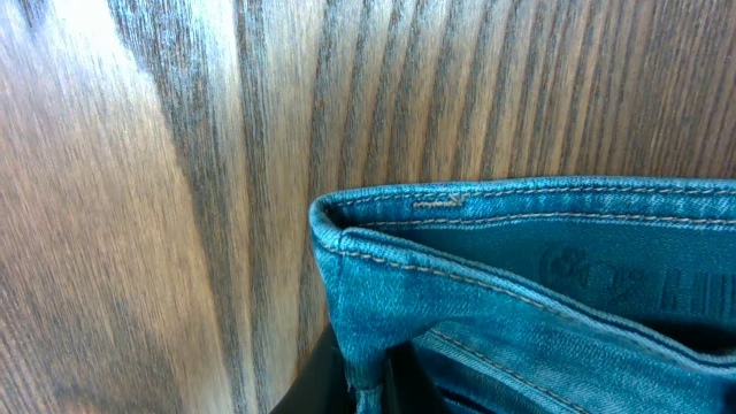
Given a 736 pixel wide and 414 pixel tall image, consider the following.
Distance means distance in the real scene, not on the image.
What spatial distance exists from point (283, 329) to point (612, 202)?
9.3 centimetres

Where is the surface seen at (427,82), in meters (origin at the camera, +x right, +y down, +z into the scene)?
(0.013, -0.028, 0.085)

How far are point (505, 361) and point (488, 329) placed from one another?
0.54 inches

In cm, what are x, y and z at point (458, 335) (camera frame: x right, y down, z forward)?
(2.3, 3.3, 9.7)

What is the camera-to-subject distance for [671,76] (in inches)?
3.25

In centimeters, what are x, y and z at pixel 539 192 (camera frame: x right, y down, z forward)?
(4.1, -0.4, 8.9)

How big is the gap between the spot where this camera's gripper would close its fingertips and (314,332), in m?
0.021

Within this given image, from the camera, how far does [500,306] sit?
0.294ft

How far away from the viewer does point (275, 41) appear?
0.083 meters

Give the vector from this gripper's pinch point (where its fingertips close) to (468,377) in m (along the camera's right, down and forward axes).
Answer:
(0.029, 0.014, 0.008)

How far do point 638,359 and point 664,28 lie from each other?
0.081m

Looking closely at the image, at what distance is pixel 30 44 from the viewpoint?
0.277 feet

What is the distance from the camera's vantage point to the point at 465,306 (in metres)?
0.088

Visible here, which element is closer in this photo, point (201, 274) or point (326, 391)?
point (326, 391)

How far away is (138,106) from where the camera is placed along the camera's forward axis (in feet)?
0.290

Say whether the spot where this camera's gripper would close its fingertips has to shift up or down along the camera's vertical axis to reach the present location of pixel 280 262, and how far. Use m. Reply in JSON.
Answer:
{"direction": "up", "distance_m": 0.019}

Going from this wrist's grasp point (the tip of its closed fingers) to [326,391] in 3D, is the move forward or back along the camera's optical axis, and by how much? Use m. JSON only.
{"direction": "back", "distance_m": 0.034}

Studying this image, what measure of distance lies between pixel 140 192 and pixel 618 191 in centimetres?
11.8

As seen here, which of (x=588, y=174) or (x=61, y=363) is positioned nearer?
(x=588, y=174)

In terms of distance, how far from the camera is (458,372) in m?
0.103

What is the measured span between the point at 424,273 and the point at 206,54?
6.9 cm

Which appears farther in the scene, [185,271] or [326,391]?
[185,271]

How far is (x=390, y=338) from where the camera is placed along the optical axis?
7.5 centimetres

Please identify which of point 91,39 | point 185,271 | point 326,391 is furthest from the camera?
point 185,271

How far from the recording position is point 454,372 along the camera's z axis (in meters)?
0.103

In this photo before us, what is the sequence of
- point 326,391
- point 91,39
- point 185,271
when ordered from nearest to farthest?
point 326,391 → point 91,39 → point 185,271

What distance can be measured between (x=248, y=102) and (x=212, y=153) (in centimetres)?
1.6
